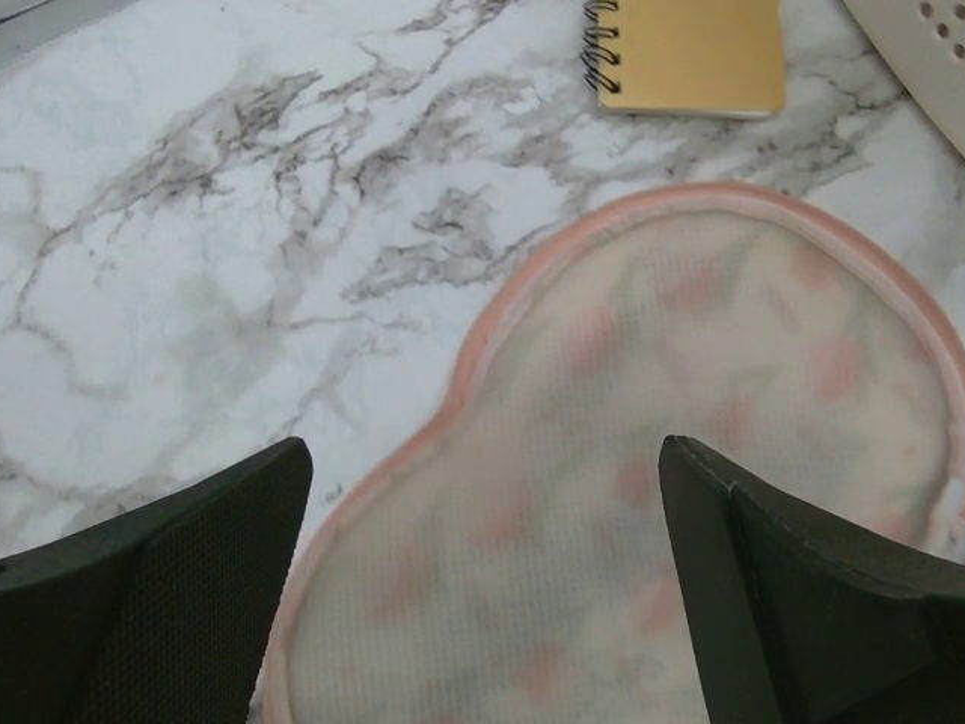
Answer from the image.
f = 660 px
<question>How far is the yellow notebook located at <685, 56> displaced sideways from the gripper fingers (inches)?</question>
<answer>3.2 in to the right</answer>
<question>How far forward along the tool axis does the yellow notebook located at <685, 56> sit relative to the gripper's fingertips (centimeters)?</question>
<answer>19.7 cm</answer>
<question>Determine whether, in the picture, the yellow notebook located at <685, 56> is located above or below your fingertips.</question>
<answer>above</answer>
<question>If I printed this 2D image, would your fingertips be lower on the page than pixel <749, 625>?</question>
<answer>no</answer>
